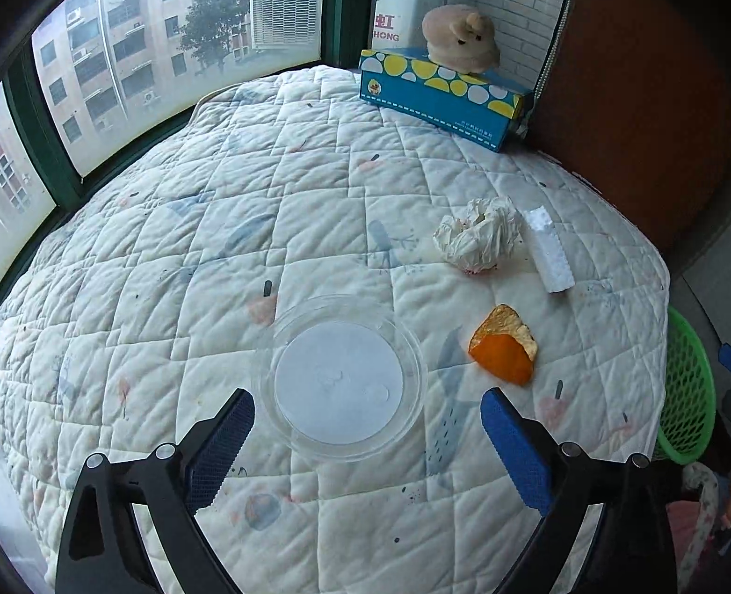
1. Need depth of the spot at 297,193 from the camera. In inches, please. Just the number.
10
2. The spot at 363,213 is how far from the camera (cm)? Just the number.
23
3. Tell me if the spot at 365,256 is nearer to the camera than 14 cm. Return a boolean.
False
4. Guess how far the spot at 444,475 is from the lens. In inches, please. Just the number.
5
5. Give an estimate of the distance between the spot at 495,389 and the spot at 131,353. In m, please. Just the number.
0.23
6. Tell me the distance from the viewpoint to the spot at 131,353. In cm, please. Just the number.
16
